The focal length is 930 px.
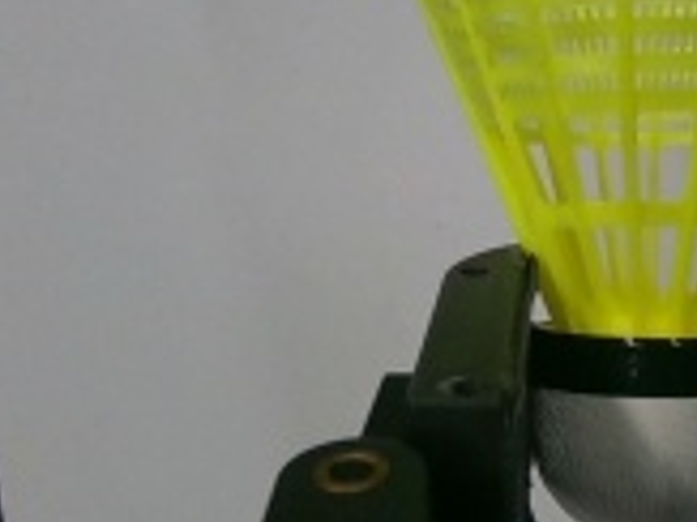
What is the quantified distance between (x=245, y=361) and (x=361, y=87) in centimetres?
8.8

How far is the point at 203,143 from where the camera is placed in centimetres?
29.4

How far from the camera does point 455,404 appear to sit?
0.07 metres

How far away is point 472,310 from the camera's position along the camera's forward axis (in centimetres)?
8.8

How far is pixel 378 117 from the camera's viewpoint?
0.28 m

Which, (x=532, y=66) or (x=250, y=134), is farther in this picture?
(x=250, y=134)

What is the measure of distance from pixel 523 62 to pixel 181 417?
7.76 inches

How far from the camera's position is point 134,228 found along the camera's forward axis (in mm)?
289

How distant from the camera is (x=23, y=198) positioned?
0.994 feet

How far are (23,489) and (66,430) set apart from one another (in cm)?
1.8

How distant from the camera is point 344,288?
26.3 cm

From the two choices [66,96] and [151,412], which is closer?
[151,412]

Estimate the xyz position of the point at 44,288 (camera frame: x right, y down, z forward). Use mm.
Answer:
(-84, 8, 289)

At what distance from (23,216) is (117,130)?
3.7 centimetres

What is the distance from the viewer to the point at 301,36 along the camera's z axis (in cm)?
30.0

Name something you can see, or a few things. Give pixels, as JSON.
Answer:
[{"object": "shuttlecock", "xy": [647, 14]}]

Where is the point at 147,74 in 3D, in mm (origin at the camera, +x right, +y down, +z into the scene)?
(-60, -58, 309)

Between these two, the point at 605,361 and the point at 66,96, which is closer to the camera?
the point at 605,361
